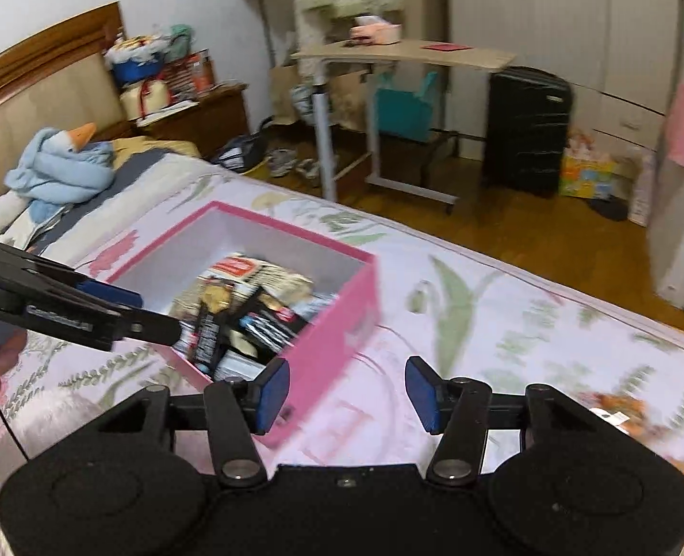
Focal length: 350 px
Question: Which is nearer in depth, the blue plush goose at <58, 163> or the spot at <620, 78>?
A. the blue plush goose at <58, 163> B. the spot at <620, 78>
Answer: A

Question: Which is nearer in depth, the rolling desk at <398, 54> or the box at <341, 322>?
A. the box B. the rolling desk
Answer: A

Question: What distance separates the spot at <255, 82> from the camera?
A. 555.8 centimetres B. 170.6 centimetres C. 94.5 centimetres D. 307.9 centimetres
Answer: B

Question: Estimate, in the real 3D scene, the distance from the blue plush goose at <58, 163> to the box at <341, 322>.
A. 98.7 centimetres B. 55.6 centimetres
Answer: A

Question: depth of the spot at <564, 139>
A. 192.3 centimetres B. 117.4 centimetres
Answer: B

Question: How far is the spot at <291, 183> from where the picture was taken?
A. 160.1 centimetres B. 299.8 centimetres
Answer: A

